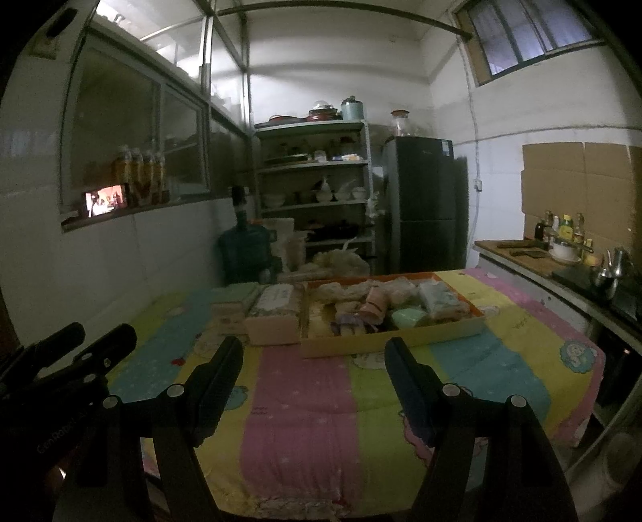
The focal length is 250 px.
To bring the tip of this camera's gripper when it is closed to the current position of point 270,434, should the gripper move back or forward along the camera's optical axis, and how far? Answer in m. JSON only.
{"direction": "forward", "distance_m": 0.093}

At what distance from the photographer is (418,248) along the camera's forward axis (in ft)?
6.645

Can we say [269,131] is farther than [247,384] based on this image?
Yes

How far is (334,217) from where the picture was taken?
7.593 ft

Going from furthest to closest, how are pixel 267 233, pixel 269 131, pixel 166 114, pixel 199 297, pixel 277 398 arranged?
pixel 269 131
pixel 267 233
pixel 166 114
pixel 199 297
pixel 277 398

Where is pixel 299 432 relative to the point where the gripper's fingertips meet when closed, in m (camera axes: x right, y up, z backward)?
(-0.019, -0.131, -0.094)

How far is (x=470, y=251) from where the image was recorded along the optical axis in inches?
79.87

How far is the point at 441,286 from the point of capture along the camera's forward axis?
388 millimetres

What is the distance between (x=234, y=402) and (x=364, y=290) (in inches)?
11.09

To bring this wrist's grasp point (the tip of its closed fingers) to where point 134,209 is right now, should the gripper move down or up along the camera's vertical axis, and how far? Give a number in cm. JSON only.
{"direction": "up", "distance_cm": 21.6}

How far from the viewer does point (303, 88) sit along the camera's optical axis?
204.2 centimetres

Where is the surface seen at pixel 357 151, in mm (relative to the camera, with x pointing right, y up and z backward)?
(399, 1192, -2183)

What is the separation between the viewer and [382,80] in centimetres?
201.1

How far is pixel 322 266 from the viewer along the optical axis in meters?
1.556

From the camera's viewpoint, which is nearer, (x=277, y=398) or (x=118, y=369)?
(x=277, y=398)

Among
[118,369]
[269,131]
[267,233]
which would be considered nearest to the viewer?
[118,369]

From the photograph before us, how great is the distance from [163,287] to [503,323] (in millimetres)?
887

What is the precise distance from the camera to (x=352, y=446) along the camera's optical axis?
20.1cm

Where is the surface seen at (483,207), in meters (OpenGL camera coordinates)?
(1.435, 0.570, -1.714)

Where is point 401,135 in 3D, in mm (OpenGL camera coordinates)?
(816, 1324, -1995)

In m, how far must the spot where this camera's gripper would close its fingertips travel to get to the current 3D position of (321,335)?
0.277

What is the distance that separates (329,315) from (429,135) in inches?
103.65

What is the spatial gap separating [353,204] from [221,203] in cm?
137.8

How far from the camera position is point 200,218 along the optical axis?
0.979 m

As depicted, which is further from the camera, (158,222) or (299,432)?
(158,222)

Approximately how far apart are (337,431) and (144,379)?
1.001 ft

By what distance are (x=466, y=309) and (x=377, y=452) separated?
28.2 cm
